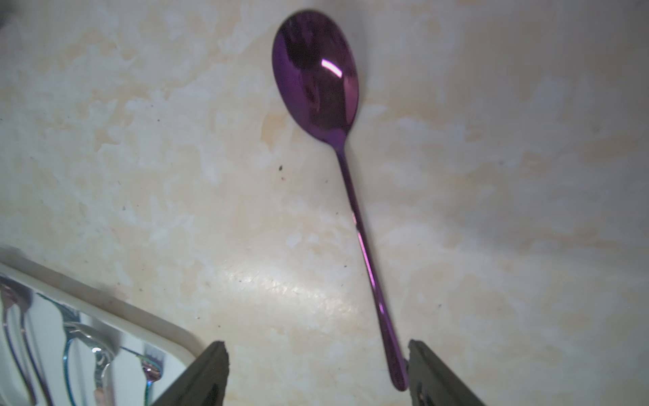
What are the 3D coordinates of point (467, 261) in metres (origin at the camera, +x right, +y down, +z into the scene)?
(0.081, 0.027, 0.126)

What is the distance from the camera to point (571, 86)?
3.83 inches

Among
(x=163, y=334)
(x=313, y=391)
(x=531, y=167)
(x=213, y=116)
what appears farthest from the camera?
(x=163, y=334)

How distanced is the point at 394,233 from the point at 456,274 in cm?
4.0

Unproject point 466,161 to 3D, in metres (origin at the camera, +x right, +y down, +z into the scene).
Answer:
(0.073, -0.022, 0.114)

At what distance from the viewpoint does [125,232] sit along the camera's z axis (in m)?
0.190

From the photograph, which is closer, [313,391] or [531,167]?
[531,167]

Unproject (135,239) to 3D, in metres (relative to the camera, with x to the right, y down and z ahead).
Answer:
(-0.155, 0.024, 0.189)

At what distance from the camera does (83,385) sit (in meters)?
0.273

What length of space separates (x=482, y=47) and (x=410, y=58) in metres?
0.030

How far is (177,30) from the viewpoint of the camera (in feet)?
0.447

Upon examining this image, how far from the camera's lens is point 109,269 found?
208mm

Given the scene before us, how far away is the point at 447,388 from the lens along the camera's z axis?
0.066 m

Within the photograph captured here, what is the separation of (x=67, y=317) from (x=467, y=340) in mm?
349

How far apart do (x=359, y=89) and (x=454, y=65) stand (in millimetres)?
45

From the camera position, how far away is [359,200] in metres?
0.133

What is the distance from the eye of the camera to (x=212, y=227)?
0.166m

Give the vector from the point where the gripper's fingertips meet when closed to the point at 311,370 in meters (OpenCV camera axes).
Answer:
(-0.013, 0.065, 0.080)

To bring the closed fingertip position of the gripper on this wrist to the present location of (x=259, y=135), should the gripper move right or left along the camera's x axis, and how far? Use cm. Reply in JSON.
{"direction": "left", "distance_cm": 4.3}

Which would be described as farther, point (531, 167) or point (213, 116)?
point (213, 116)

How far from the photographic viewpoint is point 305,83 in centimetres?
11.6

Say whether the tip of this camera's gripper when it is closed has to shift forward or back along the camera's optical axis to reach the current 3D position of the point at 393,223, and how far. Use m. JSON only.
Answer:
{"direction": "forward", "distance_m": 0.037}

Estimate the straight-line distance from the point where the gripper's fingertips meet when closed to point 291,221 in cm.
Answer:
7.3

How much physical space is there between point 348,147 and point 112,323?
0.252 m

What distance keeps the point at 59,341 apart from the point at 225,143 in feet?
1.067

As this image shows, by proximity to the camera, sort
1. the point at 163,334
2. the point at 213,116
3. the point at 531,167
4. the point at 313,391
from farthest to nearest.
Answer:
the point at 163,334 > the point at 313,391 > the point at 213,116 > the point at 531,167

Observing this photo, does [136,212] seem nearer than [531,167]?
No
